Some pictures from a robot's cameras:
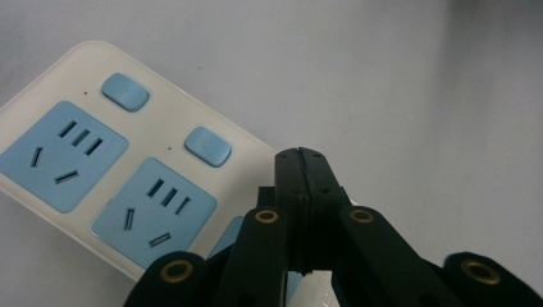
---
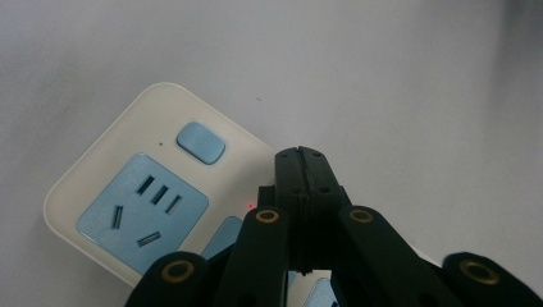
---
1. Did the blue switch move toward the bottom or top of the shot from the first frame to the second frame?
bottom
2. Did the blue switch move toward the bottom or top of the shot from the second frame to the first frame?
top
